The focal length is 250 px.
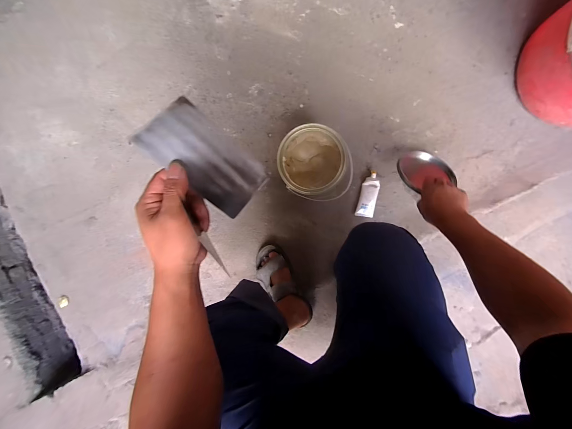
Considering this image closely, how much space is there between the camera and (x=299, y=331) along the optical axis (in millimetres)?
790

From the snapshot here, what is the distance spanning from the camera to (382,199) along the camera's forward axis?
0.717 m

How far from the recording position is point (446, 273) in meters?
0.725

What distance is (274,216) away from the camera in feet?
2.481

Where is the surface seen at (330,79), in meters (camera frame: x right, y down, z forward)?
(0.124, -0.379, 0.690)

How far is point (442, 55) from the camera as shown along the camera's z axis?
0.660m

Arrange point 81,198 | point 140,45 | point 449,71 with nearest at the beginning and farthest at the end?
point 449,71
point 140,45
point 81,198

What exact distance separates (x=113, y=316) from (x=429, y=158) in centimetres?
113.9

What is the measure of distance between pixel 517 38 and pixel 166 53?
3.192ft

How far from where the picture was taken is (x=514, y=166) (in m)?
0.675

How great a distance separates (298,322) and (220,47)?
31.79 inches

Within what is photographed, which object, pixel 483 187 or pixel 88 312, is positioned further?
pixel 88 312

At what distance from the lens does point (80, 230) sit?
0.864 meters

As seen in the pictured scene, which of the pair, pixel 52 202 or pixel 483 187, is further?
pixel 52 202

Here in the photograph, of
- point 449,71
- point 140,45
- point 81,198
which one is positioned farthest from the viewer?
point 81,198

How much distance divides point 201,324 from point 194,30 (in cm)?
80.8

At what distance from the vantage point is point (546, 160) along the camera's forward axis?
0.662m

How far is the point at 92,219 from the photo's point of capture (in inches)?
32.41

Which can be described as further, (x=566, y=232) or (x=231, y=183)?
(x=566, y=232)

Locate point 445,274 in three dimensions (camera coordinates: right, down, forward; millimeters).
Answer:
(470, 177, 727)

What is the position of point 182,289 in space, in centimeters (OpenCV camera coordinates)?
(-11.7, 8.5, 27.9)

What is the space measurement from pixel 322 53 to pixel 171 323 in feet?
2.428

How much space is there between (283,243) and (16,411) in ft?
4.131
